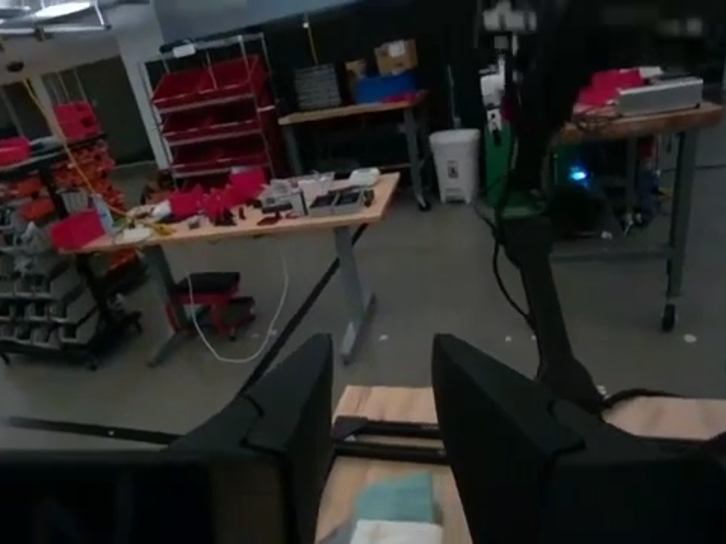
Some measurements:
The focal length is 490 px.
By my estimate, the point at (356,37) is 17.1 feet from the camera.
From the camera's viewpoint, the farther of the point at (468,141) and the point at (345,381) is the point at (468,141).
In the real scene, the point at (486,231) and the point at (230,120) are separated by 10.6 feet, point to point.
The distance from the point at (468,141) to the point at (356,37) is 5.6 feet.
Seen from the camera, the point at (227,130) lies at a depth of 17.9 feet.
From where the picture was taken, the point at (486,231) is about 13.3 feet away.
The camera depth at the point at (489,284) is 10.6 feet.
